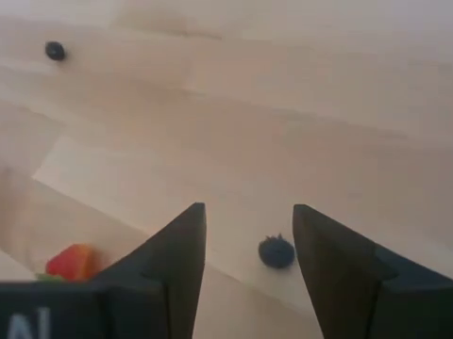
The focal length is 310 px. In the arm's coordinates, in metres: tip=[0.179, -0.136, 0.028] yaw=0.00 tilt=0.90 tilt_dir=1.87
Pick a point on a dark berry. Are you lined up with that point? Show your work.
Dark berry: at (276, 251)
Going straight down, the gripper lands at: (275, 244)
Offset right in the picture: about 0.000 m
Offset up in the picture: about -0.003 m
Picture right, in the arm's axes = (cos(yaw), sin(yaw)) = (cos(0.00), sin(0.00)) = (1.000, 0.000)
Picture up, in the arm's axes = (-sin(yaw), cos(yaw)) = (0.000, 1.000)
Move = offset right * picture right + offset up * picture up = 0.000 * (1.000, 0.000) + (-0.003) * (0.000, 1.000) = (0.000, -0.003) m
Goal = tip + move = (0.179, -0.136) + (0.000, -0.003) = (0.179, -0.139) m
Distance to move = sqrt(0.000^2 + (-0.003)^2) = 0.003 m
Lined up (within 0.02 m)? 0.003 < 0.02, so yes
